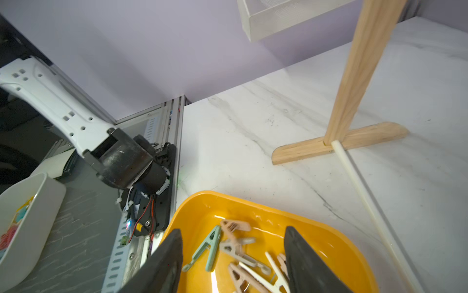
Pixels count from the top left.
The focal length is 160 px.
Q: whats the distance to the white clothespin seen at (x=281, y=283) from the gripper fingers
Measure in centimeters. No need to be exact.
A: about 17 cm
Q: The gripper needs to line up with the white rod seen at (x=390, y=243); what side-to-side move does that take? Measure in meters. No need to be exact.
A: right by 0.19 m
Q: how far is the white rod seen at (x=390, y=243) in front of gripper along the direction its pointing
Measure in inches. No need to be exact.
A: about 3 in
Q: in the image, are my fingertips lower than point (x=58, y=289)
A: no
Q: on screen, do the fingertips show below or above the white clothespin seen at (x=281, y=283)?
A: above
